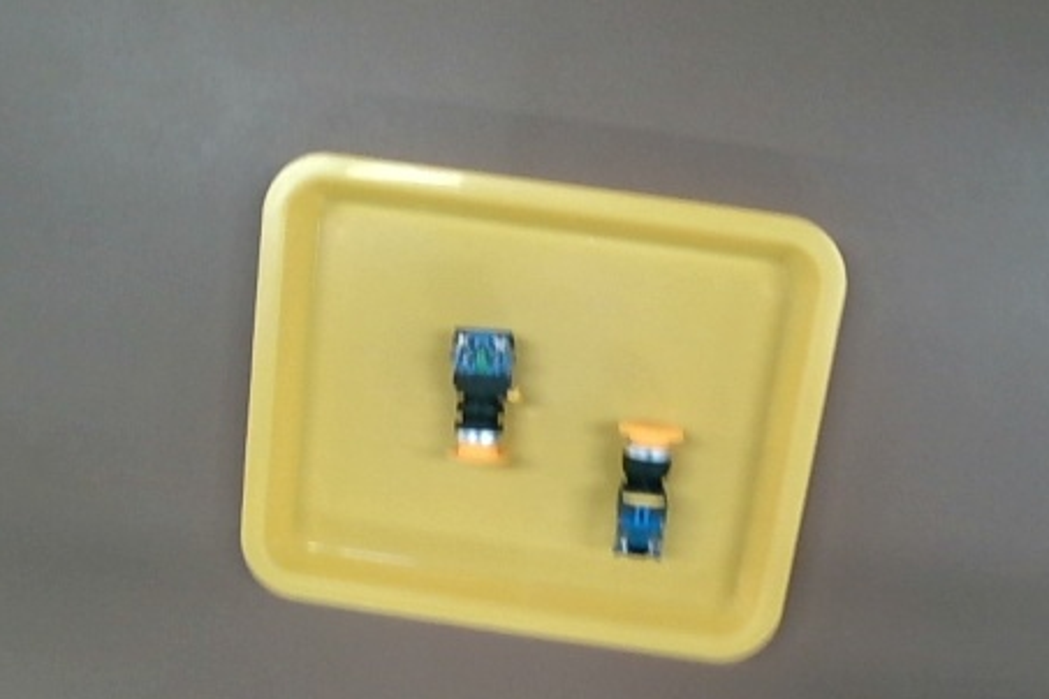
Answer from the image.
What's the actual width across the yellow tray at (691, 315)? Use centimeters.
33.2
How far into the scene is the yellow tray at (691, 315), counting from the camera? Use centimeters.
53.5
